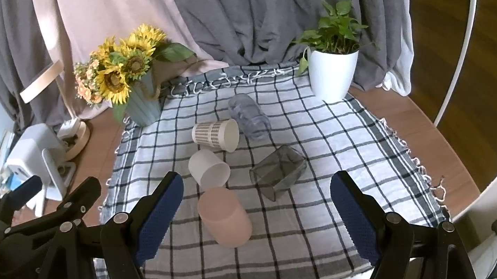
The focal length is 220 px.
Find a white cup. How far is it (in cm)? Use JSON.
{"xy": [209, 171], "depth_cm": 37.9}
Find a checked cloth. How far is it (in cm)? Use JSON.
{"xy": [300, 246], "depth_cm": 30.3}
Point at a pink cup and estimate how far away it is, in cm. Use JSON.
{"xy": [225, 218], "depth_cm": 25.8}
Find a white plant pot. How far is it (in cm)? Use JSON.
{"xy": [331, 72], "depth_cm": 51.2}
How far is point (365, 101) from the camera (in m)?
0.576
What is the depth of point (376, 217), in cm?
7.1
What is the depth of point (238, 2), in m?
0.548
